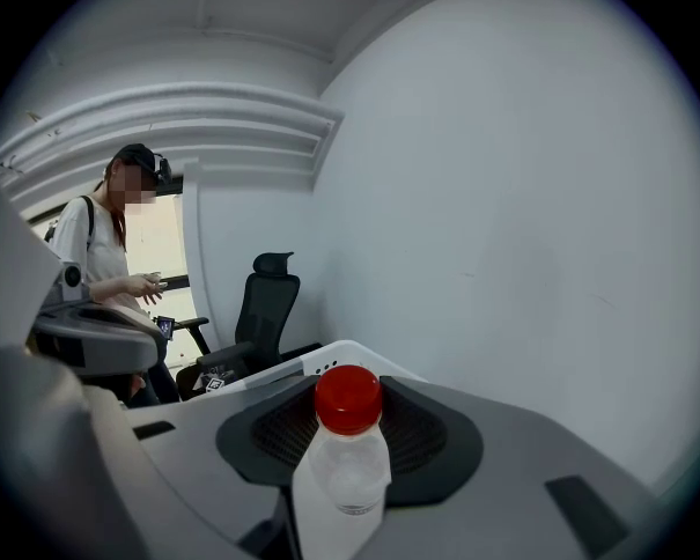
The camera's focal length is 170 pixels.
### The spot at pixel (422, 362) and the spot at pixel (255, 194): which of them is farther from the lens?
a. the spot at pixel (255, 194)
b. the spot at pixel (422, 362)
a

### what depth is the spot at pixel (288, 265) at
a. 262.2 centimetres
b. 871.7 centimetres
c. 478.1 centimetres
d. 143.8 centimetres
d

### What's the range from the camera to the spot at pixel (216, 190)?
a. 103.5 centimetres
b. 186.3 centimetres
a

